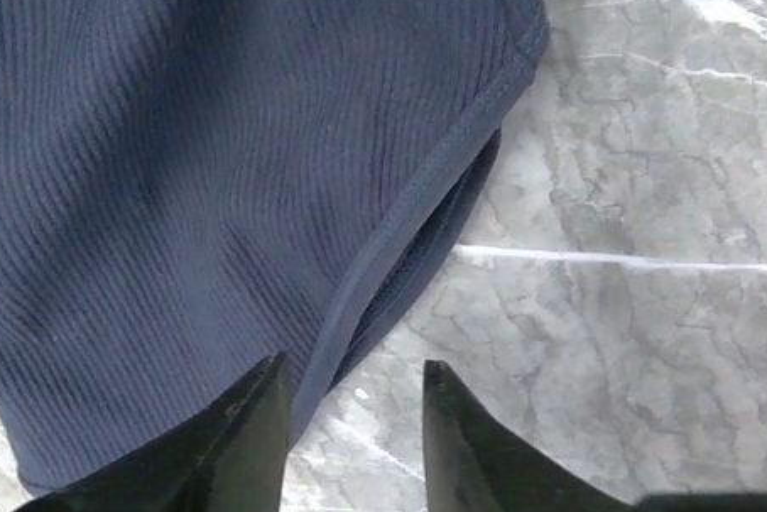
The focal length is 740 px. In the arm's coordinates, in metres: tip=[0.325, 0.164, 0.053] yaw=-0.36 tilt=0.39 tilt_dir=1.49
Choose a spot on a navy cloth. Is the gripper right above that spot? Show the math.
Navy cloth: pixel (184, 76)
Going straight down, the gripper lands at: (367, 314)
Error right in the image ≈ -0.039 m
Error up in the image ≈ 0.053 m
Image right, in the arm's axes = (cos(yaw), sin(yaw)) = (cos(-0.36), sin(-0.36)) = (0.936, -0.352)
Image up, in the arm's axes = (-sin(yaw), cos(yaw)) = (0.352, 0.936)
Move = error right × image right + error up × image up = -0.039 × (0.936, -0.352) + 0.053 × (0.352, 0.936) = (-0.018, 0.063) m
New position = tip + move = (0.325, 0.164) + (-0.018, 0.063) = (0.307, 0.227) m
Length of the move = √((-0.018)² + 0.063²) = 0.066 m
Lined up (within 0.02 m)? 0.066 ≥ 0.02, so no
